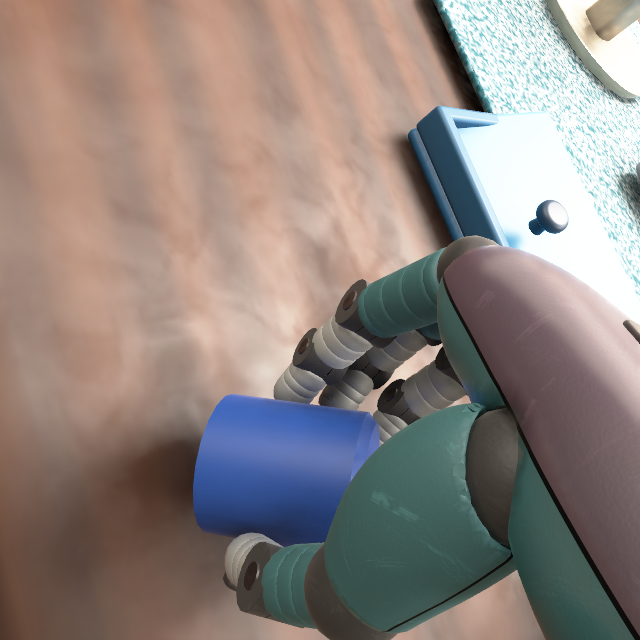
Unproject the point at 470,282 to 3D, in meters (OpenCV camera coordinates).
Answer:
(0.031, -0.008, 0.123)

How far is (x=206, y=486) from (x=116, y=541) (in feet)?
0.135

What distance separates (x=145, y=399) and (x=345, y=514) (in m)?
0.120

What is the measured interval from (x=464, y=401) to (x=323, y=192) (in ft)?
0.425

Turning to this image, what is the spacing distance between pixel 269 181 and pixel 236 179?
0.061ft

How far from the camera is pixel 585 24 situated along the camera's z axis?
1.940 feet

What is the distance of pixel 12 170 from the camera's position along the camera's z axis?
0.703 feet

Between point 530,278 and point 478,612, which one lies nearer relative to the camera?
point 530,278

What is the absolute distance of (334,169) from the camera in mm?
320

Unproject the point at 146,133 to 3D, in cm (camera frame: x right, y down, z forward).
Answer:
(-7.3, -7.9, 25.6)

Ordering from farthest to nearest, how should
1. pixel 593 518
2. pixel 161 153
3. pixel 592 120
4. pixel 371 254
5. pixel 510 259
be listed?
pixel 592 120
pixel 371 254
pixel 161 153
pixel 510 259
pixel 593 518

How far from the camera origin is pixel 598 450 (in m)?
0.080

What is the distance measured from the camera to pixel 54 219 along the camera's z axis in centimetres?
21.7

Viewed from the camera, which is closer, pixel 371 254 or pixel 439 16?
pixel 371 254

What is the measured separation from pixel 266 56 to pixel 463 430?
0.279 m

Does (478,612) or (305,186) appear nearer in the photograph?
(478,612)

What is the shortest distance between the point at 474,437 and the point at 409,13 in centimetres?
41.7

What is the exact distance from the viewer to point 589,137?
0.510 metres

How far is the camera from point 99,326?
0.212 metres

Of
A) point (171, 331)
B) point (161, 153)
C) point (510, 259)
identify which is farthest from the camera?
point (161, 153)

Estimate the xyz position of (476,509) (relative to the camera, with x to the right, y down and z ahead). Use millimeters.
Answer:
(25, 30, 95)

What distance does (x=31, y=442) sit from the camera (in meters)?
0.186

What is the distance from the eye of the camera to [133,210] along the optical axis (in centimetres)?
23.8
